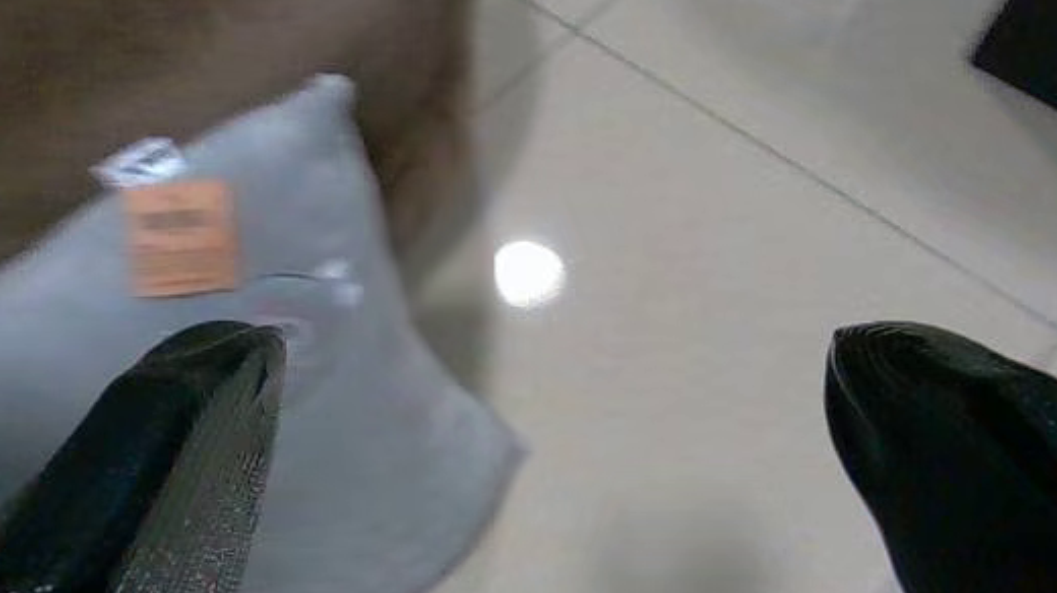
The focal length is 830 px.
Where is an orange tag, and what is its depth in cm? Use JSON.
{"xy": [179, 222], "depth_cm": 35.1}
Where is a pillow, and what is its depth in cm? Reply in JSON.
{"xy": [393, 466], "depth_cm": 49.0}
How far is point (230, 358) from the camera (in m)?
0.088
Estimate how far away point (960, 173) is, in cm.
82.4
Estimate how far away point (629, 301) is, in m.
0.765
